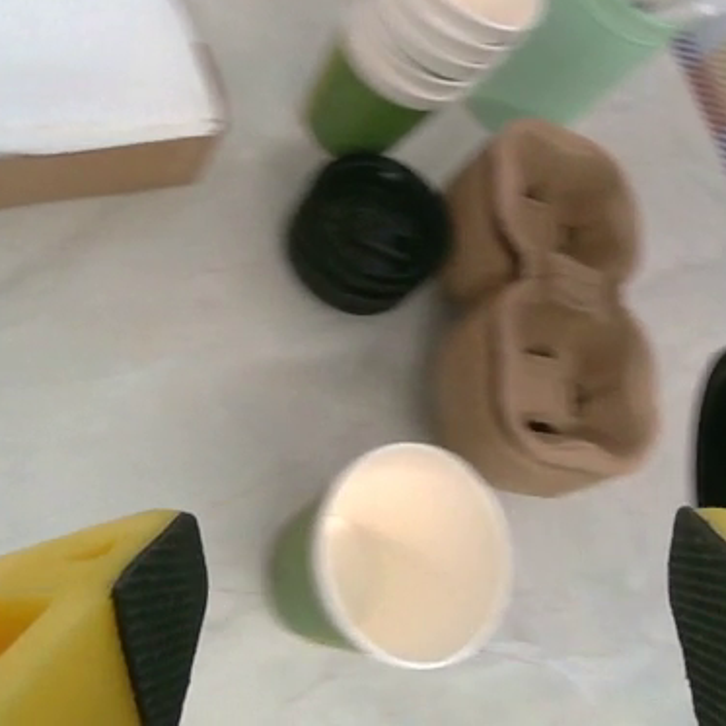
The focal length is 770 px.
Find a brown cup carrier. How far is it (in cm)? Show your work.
Position in the image: (547, 364)
Endpoints: (545, 123), (545, 495)
Apparent span = 495 − 123 = 372 px
Physical span ≈ 22.1 cm
Distance = focal length × physical span ÷ apparent span = 770 × 22.1 ÷ 372 = 45.7 cm
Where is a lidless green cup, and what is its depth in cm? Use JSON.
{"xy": [594, 36], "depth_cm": 51.8}
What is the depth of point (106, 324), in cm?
39.4
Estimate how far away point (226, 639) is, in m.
0.361
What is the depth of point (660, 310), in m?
0.626
